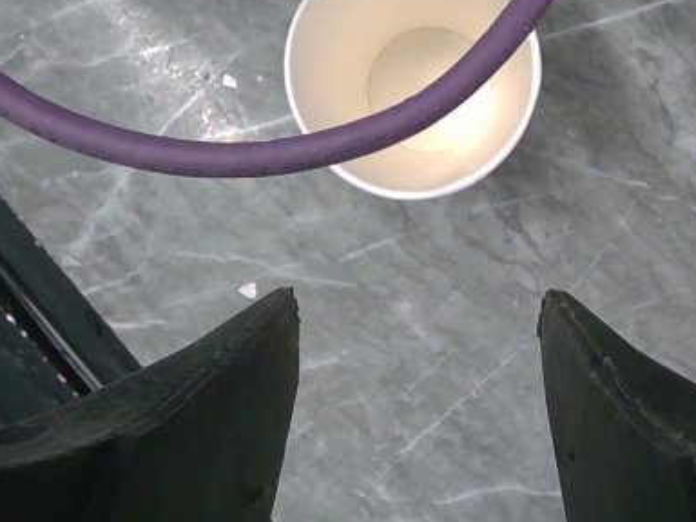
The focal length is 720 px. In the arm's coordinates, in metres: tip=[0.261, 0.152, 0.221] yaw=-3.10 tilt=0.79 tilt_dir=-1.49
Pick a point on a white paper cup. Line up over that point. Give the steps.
White paper cup: at (399, 8)
Spot straight below the gripper: (456, 217)
Error right in the image: about -0.022 m
Error up in the image: about 0.094 m
Image right, in the arm's axes = (cos(yaw), sin(yaw)) = (cos(-3.10), sin(-3.10)) = (-0.999, -0.042)
Image up, in the arm's axes = (-sin(yaw), cos(yaw)) = (0.042, -0.999)
Move = error right * image right + error up * image up = -0.022 * (-0.999, -0.042) + 0.094 * (0.042, -0.999) = (0.026, -0.093) m
Goal = tip + move = (0.261, 0.152) + (0.026, -0.093) = (0.287, 0.059) m
Length of the move = sqrt(0.026^2 + (-0.093)^2) = 0.097 m
Already lined up (within 0.02 m)? 0.097 >= 0.02, so no
